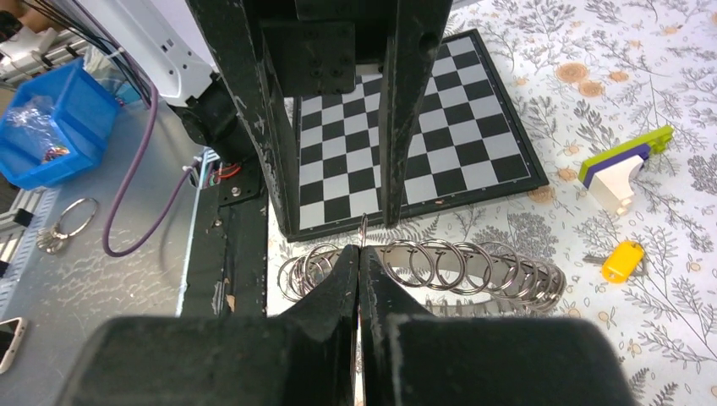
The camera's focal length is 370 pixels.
### Would cropping away the left half of this picture keep the part of the chessboard near (473, 164) in view?
Yes

### When the chessboard near (473, 164) is dragged toward the photo's centre, which side of it trails, left or right?
Right

